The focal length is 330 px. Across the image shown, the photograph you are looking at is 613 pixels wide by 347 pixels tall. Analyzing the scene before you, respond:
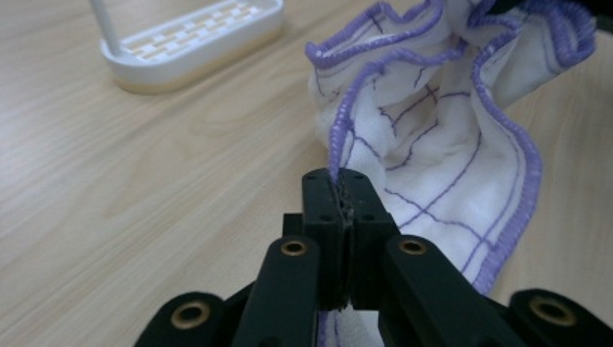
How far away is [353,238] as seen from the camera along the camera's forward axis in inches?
3.08

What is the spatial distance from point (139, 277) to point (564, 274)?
22.1 cm

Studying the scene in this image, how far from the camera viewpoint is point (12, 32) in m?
0.279

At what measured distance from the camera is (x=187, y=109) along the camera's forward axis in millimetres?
233

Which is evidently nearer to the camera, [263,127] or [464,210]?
[464,210]

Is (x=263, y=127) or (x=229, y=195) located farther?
(x=263, y=127)

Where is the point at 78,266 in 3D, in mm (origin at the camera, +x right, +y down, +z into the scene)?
(-110, 45, 155)

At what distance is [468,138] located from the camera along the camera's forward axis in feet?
0.554

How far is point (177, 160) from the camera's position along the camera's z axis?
20.3 cm

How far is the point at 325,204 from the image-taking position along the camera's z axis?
3.42 inches

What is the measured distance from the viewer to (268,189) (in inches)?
7.67

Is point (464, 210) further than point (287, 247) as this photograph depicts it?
Yes

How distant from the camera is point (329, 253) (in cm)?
7.8

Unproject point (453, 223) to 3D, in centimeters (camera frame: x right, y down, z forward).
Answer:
(6.1, 2.1, 13.4)

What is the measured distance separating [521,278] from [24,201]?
271 millimetres

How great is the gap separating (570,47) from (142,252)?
0.220 m

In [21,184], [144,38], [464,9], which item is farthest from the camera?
[144,38]

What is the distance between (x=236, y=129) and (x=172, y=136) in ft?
0.139

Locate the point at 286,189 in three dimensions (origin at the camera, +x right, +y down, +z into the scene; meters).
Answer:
(-0.012, 0.009, 0.196)

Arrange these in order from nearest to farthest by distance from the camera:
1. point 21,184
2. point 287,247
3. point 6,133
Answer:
point 287,247
point 21,184
point 6,133

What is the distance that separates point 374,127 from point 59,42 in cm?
28.7

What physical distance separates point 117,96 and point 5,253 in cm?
12.5

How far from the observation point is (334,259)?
0.078 metres
